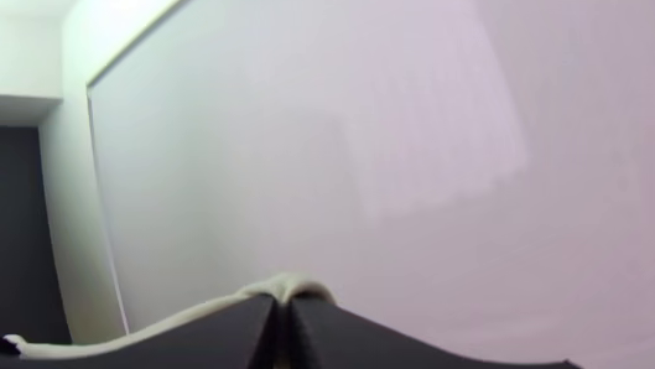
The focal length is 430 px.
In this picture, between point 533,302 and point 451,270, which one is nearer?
point 533,302

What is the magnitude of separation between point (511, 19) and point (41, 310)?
1899 millimetres

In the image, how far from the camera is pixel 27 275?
4.723ft

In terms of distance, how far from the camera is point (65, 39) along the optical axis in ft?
4.687

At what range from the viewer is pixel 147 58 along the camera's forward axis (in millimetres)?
1113

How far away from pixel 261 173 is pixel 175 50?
452mm

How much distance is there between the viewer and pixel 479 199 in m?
0.676

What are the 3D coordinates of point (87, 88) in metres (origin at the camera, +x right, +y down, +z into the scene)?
(-0.848, -0.349, 1.318)

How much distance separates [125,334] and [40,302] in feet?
1.853

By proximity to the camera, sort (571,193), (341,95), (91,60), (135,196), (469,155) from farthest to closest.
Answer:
(91,60), (135,196), (341,95), (469,155), (571,193)

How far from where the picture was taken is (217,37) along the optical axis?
0.968 meters

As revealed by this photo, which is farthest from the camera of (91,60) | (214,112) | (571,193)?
(91,60)

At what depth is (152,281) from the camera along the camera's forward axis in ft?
3.746

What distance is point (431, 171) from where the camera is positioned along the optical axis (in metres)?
0.719

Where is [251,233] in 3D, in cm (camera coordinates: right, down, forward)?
(-16.7, 10.9, 93.2)

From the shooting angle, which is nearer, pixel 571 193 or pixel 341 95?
pixel 571 193

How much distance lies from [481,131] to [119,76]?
42.36 inches

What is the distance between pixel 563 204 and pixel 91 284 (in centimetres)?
150.3

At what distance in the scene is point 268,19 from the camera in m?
0.885

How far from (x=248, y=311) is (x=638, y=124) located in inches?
27.05

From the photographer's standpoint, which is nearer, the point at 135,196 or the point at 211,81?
the point at 211,81

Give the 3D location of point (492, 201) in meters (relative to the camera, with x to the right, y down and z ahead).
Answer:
(0.273, 0.027, 0.667)

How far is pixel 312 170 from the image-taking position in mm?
845
